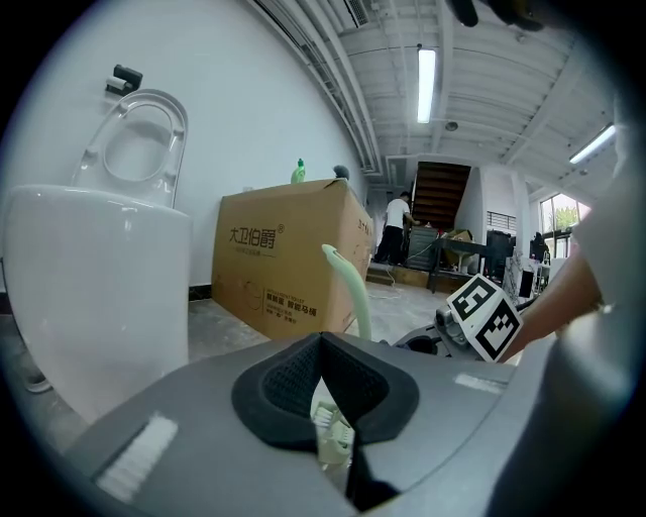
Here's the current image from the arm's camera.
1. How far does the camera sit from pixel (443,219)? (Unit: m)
3.71 meters
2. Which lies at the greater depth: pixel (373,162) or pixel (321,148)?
pixel (373,162)
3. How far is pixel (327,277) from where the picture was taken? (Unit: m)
0.49 meters
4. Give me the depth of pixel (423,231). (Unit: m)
2.65 meters
